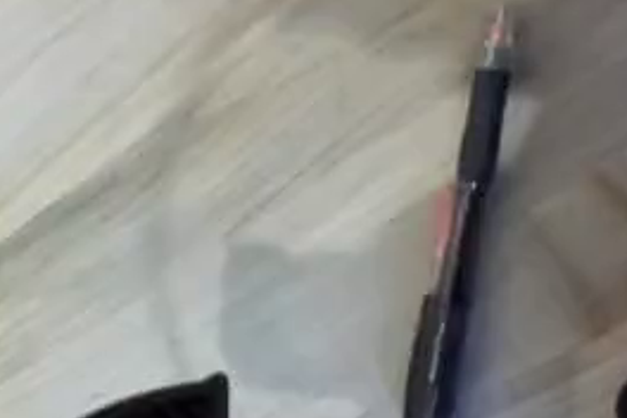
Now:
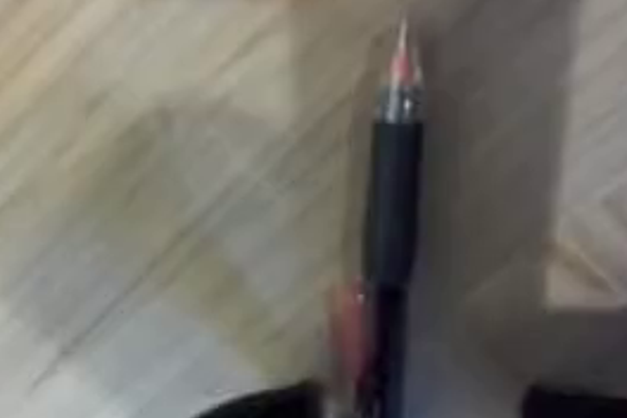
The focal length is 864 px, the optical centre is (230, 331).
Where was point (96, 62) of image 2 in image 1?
[300, 19]
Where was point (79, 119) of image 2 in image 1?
[284, 56]
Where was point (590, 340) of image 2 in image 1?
out of view
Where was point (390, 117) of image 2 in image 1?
[487, 65]
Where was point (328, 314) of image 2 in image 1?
[432, 210]
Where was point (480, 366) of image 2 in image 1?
[542, 265]
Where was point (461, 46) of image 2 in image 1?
[546, 25]
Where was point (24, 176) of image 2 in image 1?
[243, 91]
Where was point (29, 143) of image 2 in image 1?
[250, 69]
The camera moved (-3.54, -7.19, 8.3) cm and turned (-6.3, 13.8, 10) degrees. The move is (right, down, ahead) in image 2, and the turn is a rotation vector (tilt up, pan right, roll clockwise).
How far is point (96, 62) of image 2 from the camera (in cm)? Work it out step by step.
In image 1: (300, 19)
Lens distortion: small
Corrected for the turn = (300, 19) rotated by (6.3, -13.8, -10) degrees = (22, -89)
Disparity in y = -89 − 62 = -151 px
Pixels from centre = -89 − 331 = -420 px
Depth = (focal length × move down − pixels from centre × move ahead) / disparity = (864 × (-7.19) − (-420) × 8.3) / (-151) = (-6212.16 − (-3486)) / (-151) = -2726.16 / (-151) = 18.1 cm
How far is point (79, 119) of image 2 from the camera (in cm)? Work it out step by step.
In image 1: (284, 56)
Lens distortion: small
Corrected for the turn = (284, 56) rotated by (6.3, -13.8, -10) degrees = (12, -47)
Disparity in y = -47 − 119 = -166 px
Pixels from centre = -47 − 331 = -378 px
Depth = (focal length × move down − pixels from centre × move ahead) / disparity = (864 × (-7.19) − (-378) × 8.3) / (-166) = (-6212.16 − (-3137.4)) / (-166) = -3074.76 / (-166) = 18.5 cm
